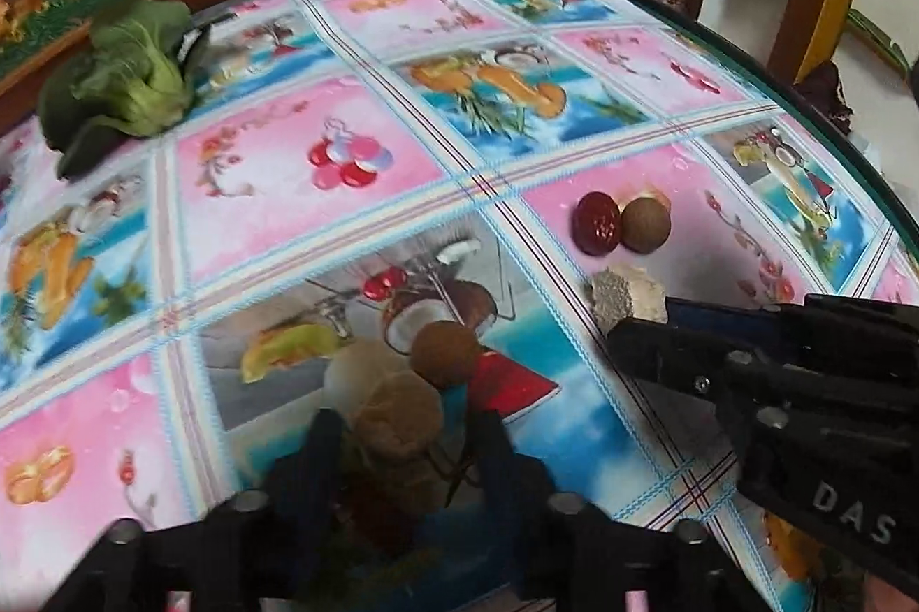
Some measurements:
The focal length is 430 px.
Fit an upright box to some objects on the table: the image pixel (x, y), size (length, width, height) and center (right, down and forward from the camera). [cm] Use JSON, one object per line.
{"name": "brown round nut", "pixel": [446, 354], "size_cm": [1.9, 1.8, 1.9], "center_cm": [-0.4, 1.7, 13.2]}
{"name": "brown round nut", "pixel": [646, 221], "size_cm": [2.1, 1.8, 1.9], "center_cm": [7.7, -3.0, 16.5]}
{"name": "brown round nut", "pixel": [596, 222], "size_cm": [2.4, 1.8, 1.6], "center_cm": [5.4, -3.2, 16.6]}

